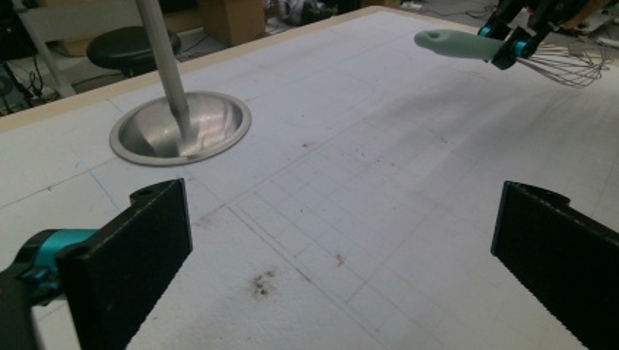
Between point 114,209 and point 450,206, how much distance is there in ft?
0.893

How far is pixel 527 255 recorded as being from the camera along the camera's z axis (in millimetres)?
79

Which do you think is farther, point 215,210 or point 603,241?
point 215,210

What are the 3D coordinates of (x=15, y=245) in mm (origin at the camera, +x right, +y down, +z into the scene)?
(-209, 51, 224)

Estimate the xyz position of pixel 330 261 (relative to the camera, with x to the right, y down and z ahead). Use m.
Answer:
(0.016, 0.061, 0.218)

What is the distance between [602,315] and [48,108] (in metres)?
0.495

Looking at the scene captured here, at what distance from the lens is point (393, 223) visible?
0.802 feet

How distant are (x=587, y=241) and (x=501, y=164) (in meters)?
0.272

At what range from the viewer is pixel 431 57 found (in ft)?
1.672

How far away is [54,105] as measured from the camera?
14.94 inches

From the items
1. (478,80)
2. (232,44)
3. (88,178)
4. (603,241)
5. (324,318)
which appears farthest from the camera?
(232,44)

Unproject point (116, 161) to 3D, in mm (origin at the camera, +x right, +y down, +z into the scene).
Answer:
(-183, -12, 300)

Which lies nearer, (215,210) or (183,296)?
(183,296)

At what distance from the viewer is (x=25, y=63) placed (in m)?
1.955

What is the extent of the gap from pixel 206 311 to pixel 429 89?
378 millimetres

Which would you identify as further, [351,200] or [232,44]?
[232,44]

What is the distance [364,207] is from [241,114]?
0.186 metres

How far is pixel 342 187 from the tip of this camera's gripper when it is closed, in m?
0.163

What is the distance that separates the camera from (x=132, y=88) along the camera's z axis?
41.8 centimetres

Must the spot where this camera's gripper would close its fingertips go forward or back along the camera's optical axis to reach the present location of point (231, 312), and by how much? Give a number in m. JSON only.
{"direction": "forward", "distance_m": 0.077}

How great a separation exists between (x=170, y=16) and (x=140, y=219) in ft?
9.086

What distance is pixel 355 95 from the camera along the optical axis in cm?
40.9

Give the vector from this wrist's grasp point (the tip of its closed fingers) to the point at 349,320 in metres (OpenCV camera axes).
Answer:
(0.014, 0.080, 0.074)

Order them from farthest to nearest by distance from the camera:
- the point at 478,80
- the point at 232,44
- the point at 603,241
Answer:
the point at 232,44 → the point at 478,80 → the point at 603,241

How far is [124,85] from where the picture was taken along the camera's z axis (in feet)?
1.396

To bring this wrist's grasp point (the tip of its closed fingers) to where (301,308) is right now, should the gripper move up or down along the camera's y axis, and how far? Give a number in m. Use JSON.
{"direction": "down", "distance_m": 0.075}

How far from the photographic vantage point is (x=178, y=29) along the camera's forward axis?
8.020 ft
